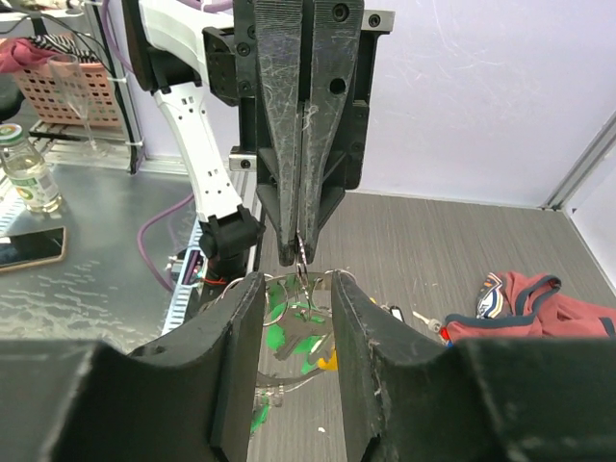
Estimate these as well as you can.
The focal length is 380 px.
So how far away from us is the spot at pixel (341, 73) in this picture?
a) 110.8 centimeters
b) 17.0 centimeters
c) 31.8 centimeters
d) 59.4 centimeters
b
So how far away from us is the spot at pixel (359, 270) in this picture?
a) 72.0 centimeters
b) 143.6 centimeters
a
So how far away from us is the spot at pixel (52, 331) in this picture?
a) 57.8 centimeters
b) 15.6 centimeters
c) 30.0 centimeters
a
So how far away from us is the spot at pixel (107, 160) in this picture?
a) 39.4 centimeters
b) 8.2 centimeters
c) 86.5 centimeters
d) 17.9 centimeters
c
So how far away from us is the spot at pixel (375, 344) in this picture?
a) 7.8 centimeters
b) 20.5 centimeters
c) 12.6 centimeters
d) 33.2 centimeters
a
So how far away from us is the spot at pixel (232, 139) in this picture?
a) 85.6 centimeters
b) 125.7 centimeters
a
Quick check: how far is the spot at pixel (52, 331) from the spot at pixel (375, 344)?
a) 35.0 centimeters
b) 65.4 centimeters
b
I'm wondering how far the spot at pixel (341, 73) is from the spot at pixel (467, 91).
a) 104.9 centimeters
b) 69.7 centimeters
b
